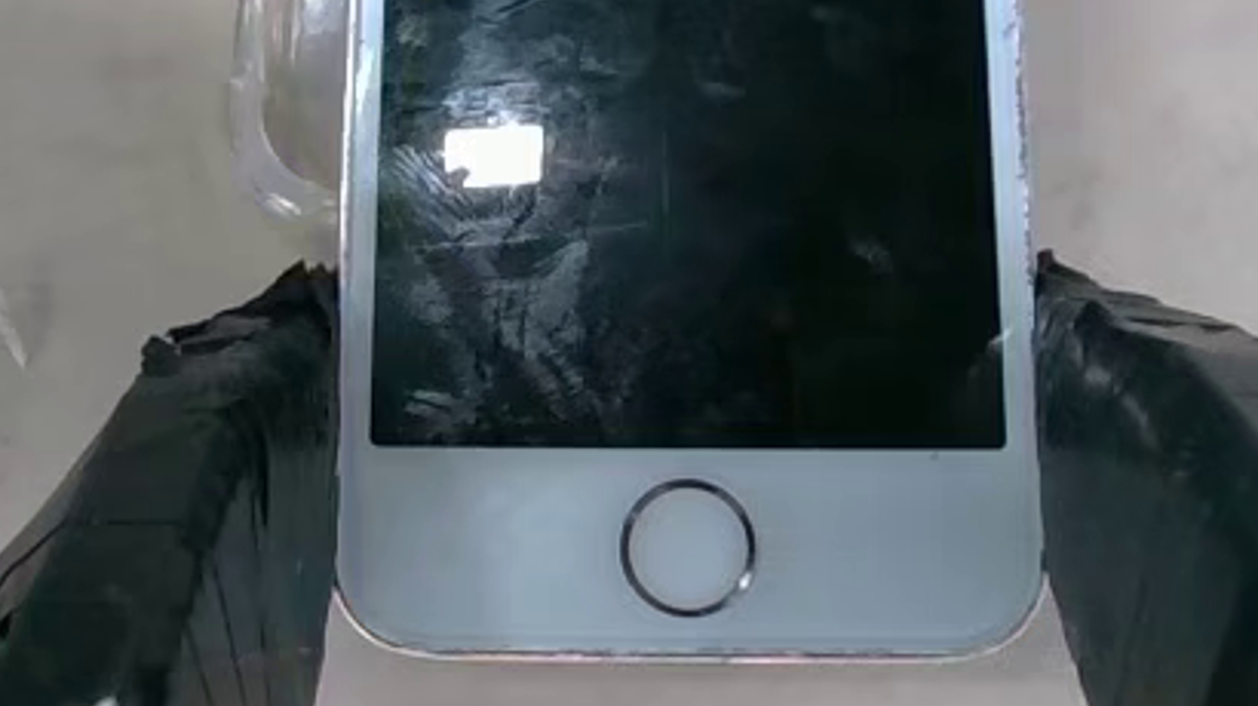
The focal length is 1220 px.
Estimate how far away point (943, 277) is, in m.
0.094
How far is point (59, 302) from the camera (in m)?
0.108
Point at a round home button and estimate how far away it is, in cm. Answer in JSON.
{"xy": [685, 535], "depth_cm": 9.2}
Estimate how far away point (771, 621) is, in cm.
9.2
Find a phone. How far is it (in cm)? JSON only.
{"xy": [685, 244], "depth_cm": 9.5}
